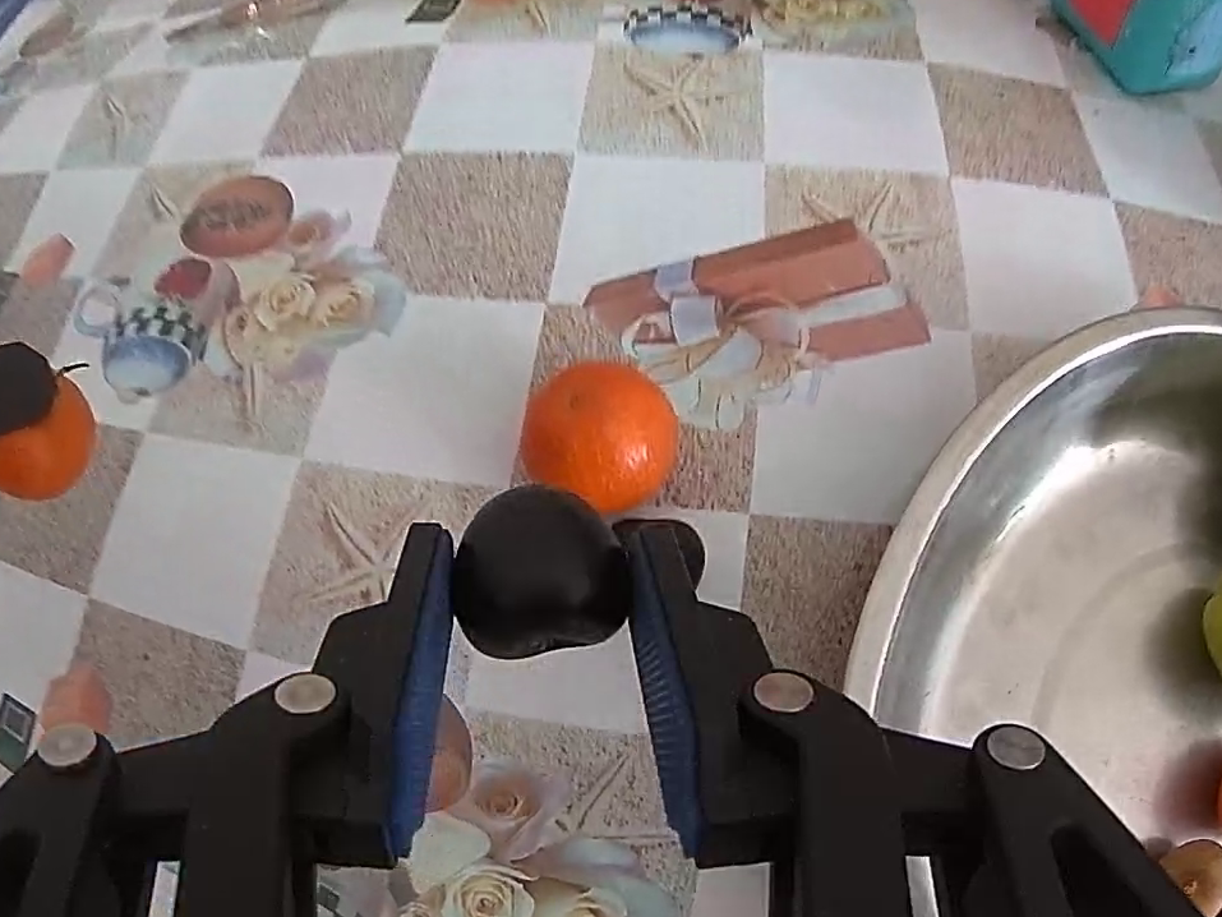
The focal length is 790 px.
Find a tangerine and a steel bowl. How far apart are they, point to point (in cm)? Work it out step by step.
Tangerine: pixel (602, 427), depth ≈ 18.5 cm
Steel bowl: pixel (1056, 553), depth ≈ 17.1 cm
Difference across the image ≈ 12.9 cm
Depth difference = 18.5 - 17.1 = 1.4 cm
Distance = √(difference across the image² + depth difference²) = √(12.9² + 1.4²) = 13.0 cm
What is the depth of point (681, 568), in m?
0.104
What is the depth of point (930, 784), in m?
0.065
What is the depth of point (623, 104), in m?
0.276
